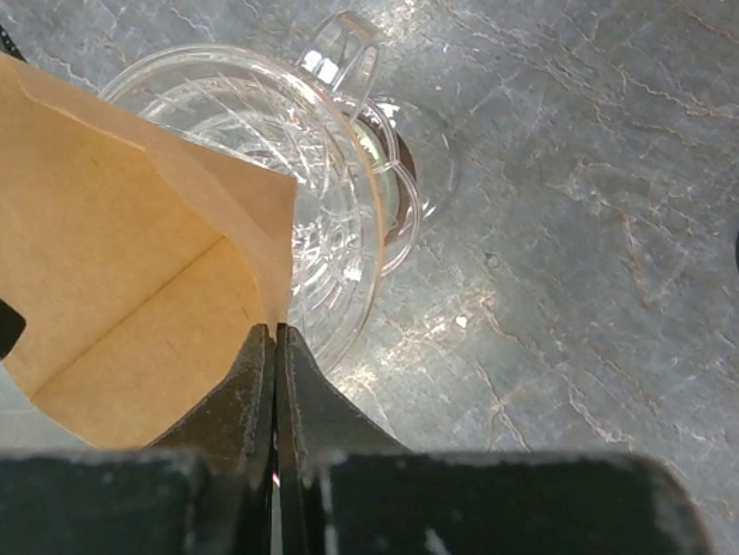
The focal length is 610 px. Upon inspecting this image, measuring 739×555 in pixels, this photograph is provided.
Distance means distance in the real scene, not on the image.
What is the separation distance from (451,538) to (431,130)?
1.109 ft

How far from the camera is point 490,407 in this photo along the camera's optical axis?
1.261 feet

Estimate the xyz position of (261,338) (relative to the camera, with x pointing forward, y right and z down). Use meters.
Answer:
(0.129, -0.024, 0.013)

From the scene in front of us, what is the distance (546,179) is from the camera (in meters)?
0.346

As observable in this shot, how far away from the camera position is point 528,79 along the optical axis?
1.101ft

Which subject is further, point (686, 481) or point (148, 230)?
point (686, 481)

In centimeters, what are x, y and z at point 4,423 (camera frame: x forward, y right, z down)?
(50.1, -32.4, 13.1)

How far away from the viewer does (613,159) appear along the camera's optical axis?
0.335m

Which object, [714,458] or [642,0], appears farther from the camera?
[714,458]

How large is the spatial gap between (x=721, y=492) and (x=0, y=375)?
0.528m

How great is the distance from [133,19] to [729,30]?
13.38 inches

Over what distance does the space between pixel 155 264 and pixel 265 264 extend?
0.172 feet

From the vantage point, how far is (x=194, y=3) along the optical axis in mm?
372

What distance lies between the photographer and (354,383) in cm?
40.6

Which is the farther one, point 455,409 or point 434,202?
point 455,409

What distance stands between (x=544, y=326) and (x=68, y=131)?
0.939 feet

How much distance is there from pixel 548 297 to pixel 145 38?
30.3cm

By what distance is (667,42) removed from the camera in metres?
0.317

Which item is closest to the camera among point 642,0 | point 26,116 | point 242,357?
point 242,357

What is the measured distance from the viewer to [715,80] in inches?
12.43

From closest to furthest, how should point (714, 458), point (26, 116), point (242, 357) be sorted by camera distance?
point (242, 357) < point (26, 116) < point (714, 458)

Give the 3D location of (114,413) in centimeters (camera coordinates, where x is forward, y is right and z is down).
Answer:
(15.8, -7.0, 3.7)

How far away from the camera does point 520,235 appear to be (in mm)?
356
